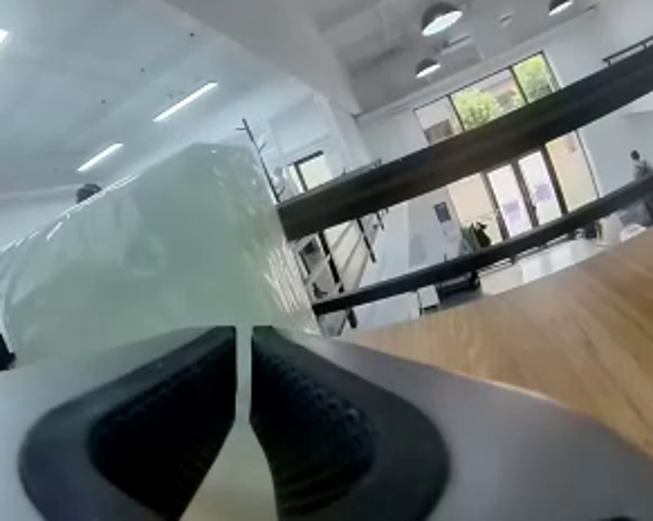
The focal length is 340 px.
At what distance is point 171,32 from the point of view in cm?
360.6

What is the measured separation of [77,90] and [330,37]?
4.42 m

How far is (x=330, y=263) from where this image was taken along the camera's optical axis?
2.16 metres

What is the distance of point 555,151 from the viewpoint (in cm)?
697.8

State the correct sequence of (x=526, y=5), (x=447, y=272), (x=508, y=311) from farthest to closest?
(x=526, y=5), (x=447, y=272), (x=508, y=311)

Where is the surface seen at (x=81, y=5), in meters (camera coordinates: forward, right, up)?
(2.275, -2.543, 2.608)

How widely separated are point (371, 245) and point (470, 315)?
3073mm

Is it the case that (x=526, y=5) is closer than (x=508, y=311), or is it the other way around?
(x=508, y=311)

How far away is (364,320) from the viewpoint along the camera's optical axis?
2.30 meters

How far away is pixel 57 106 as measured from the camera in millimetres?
3750

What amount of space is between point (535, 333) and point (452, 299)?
7.26 m

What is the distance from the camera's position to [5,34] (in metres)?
1.33

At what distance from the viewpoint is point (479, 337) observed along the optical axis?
509 mm

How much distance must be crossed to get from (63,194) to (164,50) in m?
3.85

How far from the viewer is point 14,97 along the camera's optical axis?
299.6 cm

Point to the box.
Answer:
(140, 257)

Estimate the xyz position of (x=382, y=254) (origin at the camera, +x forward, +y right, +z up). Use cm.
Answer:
(364.9, 58.4, 5.0)
